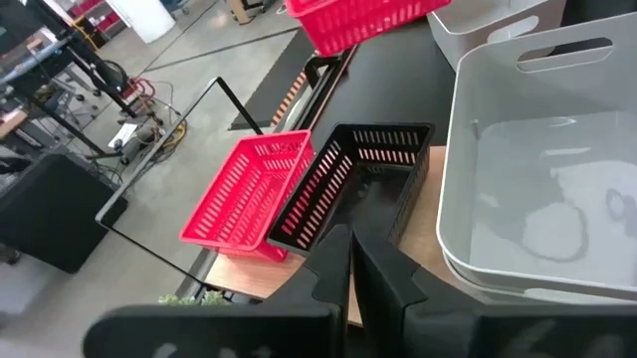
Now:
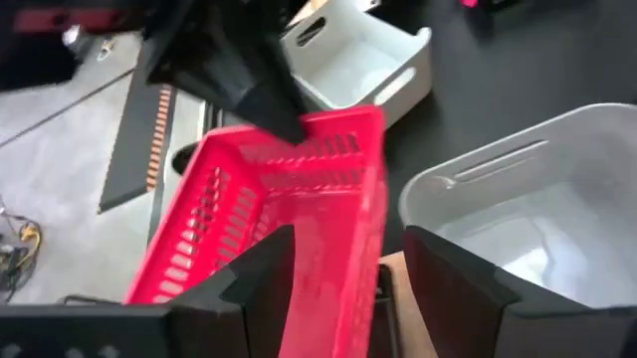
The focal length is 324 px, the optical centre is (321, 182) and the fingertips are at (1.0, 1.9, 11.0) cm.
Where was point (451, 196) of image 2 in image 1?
[508, 81]
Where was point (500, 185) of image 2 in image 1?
[559, 85]
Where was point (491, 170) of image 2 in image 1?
[553, 65]
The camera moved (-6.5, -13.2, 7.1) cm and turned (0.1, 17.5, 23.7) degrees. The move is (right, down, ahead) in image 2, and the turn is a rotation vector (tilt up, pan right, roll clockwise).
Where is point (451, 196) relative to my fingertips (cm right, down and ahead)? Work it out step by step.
Same point in image 1: (508, 81)
Lens distortion: small
Without the rotation = (508, 81) rotated by (-0.1, -17.5, -23.7) degrees = (347, 50)
Disparity in y = 50 - 196 = -146 px
Pixels from centre = 50 - 182 = -132 px
Depth = (focal length * move down - pixels from centre * move ahead) / disparity = (324 * (-13.2) - (-132) * 7.1) / (-146) = (-4276.8 - (-937.2)) / (-146) = -3339.6 / (-146) = 22.9 cm
Right of the camera = (x - centre x) * depth / focal length = (451 - 321) * 22.9 / 324 = 9.2 cm
Down from the camera = (y - centre y) * depth / focal length = (196 - 182) * 22.9 / 324 = 1.0 cm
From the fingertips = (right, down, depth) - fingertips = (9.2, 1.0, 22.9) - (1.0, 1.9, 11.0) = (8.2, -0.9, 11.9) cm
Is that point where the fingertips would close? no
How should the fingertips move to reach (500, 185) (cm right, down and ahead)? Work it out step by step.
Same point in image 1: (559, 85)
Lens distortion: small
Without the rotation = (559, 85) rotated by (-0.1, -17.5, -23.7) degrees = (386, 41)
Disparity in y = 41 - 185 = -144 px
Pixels from centre = 41 - 182 = -141 px
Depth = (focal length * move down - pixels from centre * move ahead) / disparity = (324 * (-13.2) - (-141) * 7.1) / (-144) = (-4276.8 - (-1001.1)) / (-144) = -3275.7 / (-144) = 22.7 cm
Right of the camera = (x - centre x) * depth / focal length = (500 - 321) * 22.7 / 324 = 12.5 cm
Down from the camera = (y - centre y) * depth / focal length = (185 - 182) * 22.7 / 324 = 0.2 cm
From the fingertips = (right, down, depth) - fingertips = (12.5, 0.2, 22.7) - (1.0, 1.9, 11.0) = (11.5, -1.7, 11.7) cm
Is that point where the fingertips would close? no
